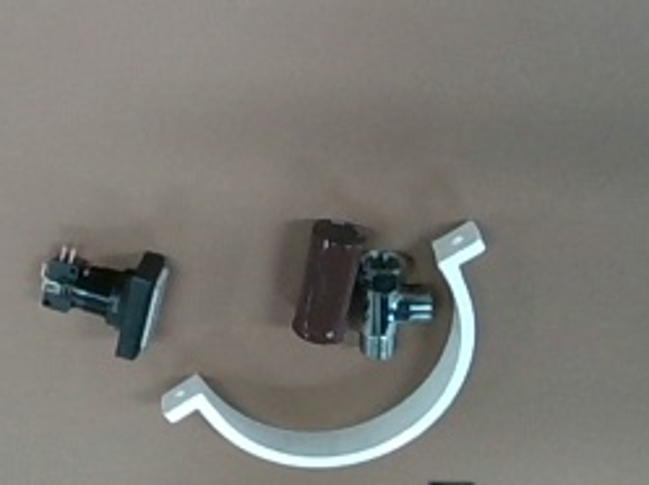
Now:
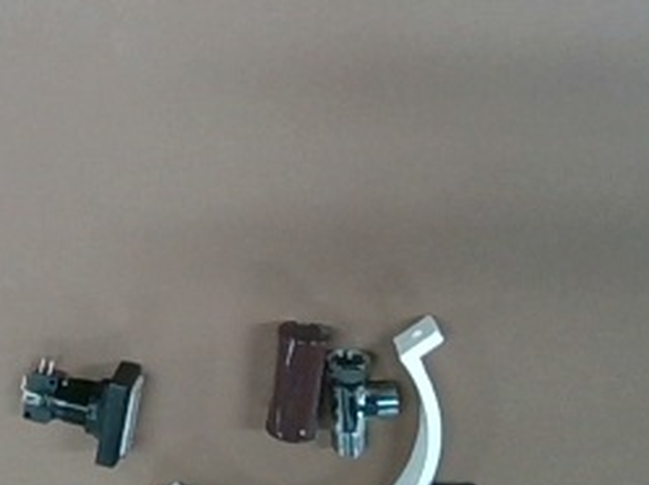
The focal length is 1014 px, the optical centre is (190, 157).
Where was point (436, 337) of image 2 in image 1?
[478, 245]
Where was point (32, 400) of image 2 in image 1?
[52, 288]
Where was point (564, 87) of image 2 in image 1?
out of view
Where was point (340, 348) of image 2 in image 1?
[375, 249]
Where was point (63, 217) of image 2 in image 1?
[90, 101]
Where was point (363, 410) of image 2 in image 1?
[395, 314]
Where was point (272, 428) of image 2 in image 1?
[299, 329]
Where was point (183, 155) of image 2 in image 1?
[221, 40]
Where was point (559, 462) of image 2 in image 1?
[591, 373]
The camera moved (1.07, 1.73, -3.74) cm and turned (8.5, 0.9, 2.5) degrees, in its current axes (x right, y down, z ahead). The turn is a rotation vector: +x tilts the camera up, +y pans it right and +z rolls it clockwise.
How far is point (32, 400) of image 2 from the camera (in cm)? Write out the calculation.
Match in image 1: (52, 288)
Lens distortion: small
With the camera's turn undone = (52, 288) rotated by (-8.5, -0.9, -2.5) degrees = (41, 452)
Disparity in y = 452 - 400 = 52 px
Pixels from centre = 452 - 157 = 295 px
Depth = (focal length * move down - pixels from centre * move ahead) / disparity = (1014 * 1.73 - 295 * (-3.74)) / 52 = (1754.22 - (-1103.3)) / 52 = 2857.52 / 52 = 55.0 cm
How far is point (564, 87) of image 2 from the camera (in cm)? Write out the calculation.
Match in image 1: out of view, so can't triangulate
Depth ≈ 54.6 cm
